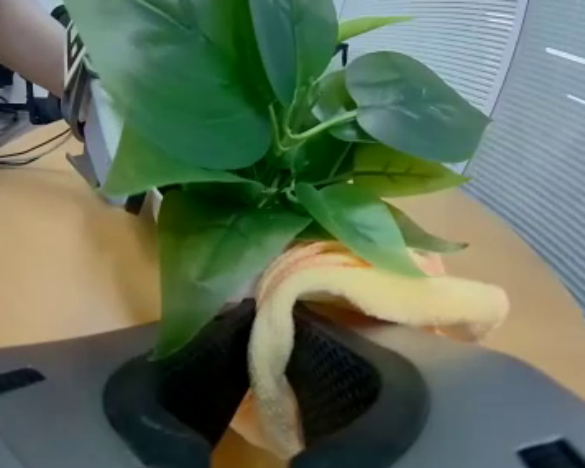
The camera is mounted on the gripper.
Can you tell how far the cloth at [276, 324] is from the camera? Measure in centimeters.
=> Measured from the camera, the cloth at [276, 324] is 10.6 cm away.
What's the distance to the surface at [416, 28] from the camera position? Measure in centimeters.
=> The distance between the lens and the surface at [416, 28] is 78.1 cm.
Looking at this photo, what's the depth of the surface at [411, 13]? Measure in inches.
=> The surface at [411, 13] sits 30.6 in from the camera.
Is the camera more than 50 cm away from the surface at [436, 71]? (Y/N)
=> Y
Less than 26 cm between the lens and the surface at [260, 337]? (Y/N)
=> Y
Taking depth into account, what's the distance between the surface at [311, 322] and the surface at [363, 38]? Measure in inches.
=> Straight-line distance, the surface at [311, 322] to the surface at [363, 38]: 57.7 in.
